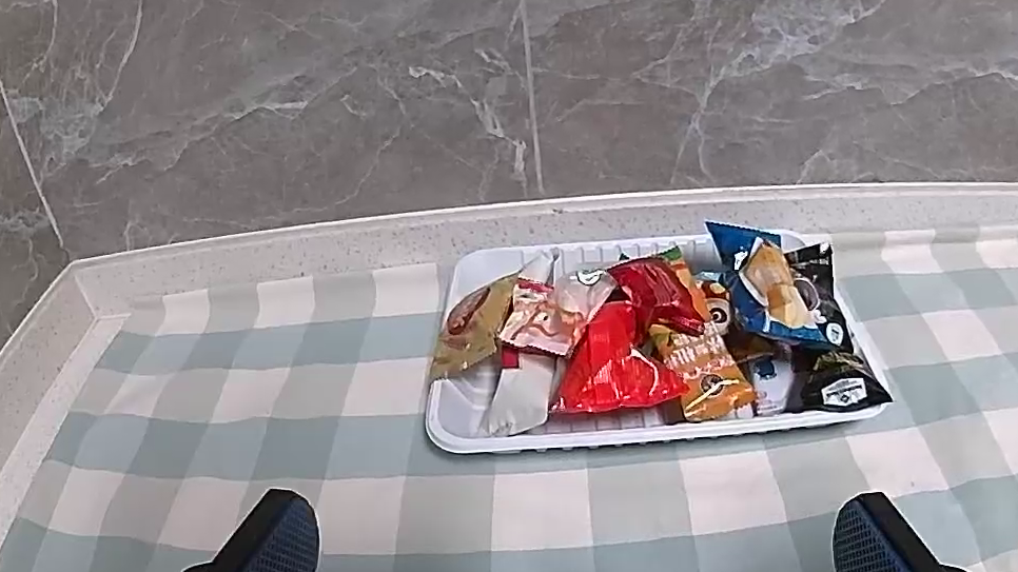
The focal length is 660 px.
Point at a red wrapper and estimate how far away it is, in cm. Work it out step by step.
Position in the image: (607, 375)
Edge pixels: (554, 405), (639, 351)
Span in the image = √((639 - 554)² + (405 - 351)²) = 101 px
True span ≈ 5.6 cm
Distance from the camera = focal length · true span / span in the image = 660 · 5.6 / 101 = 36.6 cm
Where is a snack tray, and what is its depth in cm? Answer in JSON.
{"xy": [462, 398], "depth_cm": 38.3}
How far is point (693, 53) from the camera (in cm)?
43.2
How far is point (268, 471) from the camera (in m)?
0.373
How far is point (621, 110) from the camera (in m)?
0.458
